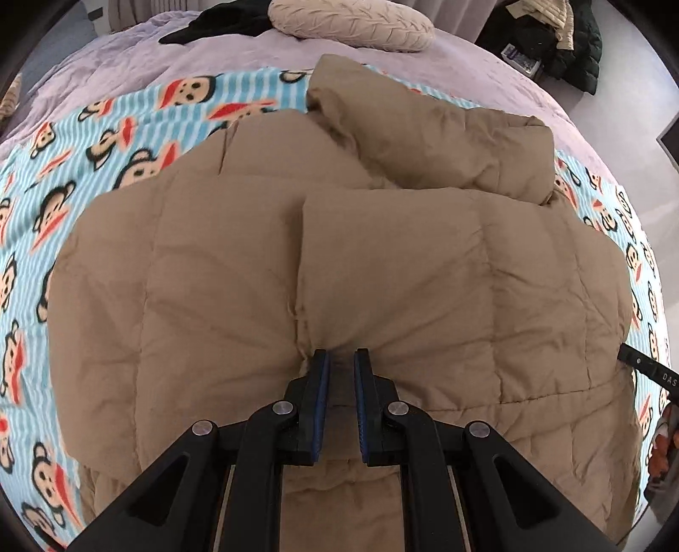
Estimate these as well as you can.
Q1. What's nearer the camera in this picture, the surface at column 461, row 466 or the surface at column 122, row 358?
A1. the surface at column 461, row 466

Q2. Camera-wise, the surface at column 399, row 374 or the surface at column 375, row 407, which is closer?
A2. the surface at column 375, row 407

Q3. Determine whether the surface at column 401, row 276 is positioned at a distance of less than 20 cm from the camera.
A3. yep

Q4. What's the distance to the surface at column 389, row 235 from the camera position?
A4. 12.0 cm

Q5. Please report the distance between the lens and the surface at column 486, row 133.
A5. 16.2 cm

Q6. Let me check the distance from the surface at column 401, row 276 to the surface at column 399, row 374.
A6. 4.4 cm

